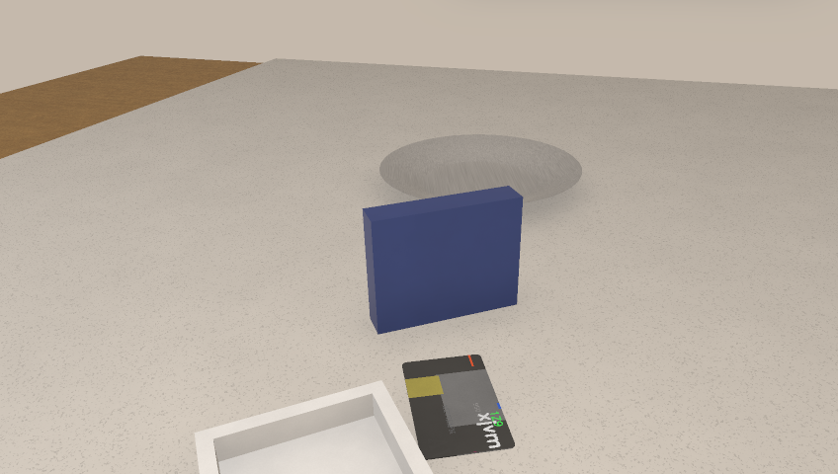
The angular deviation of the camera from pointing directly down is 63 degrees.
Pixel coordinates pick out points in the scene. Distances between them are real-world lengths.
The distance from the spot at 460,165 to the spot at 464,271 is 31.2 cm.
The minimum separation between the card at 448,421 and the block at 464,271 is 3.8 cm.
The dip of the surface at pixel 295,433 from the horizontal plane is 89 degrees.
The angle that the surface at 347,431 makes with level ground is 0 degrees.
